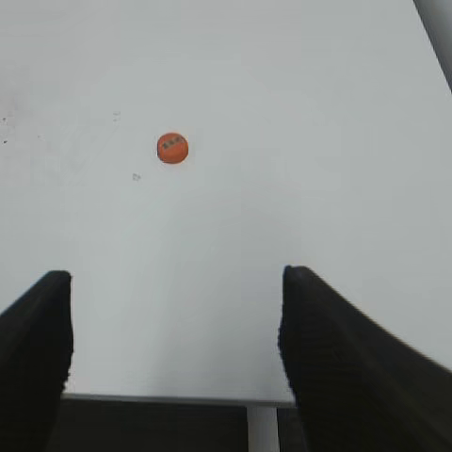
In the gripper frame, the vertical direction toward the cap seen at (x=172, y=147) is down.
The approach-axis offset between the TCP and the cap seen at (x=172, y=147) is 12 in.
